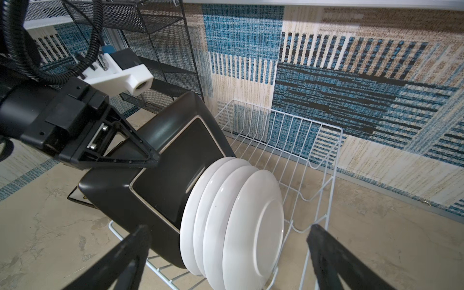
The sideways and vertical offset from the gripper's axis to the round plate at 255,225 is 4 cm to the right and 12 cm down.
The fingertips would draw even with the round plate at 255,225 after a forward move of 10 cm.
